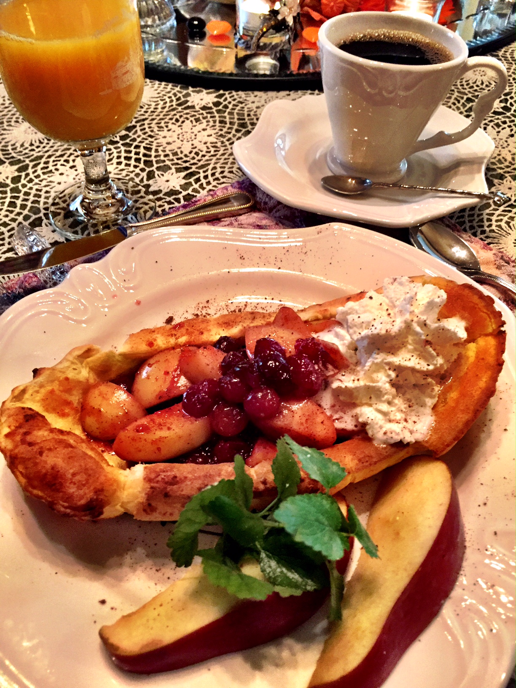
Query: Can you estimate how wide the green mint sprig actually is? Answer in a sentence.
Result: Side to side, the width of the green mint sprig is about 63 millimeters.
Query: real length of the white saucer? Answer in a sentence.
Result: At its longest, the white saucer measures roughly 139 millimeters.
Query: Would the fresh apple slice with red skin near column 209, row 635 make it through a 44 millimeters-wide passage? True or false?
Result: True
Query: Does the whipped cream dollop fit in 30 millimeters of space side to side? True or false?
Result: False
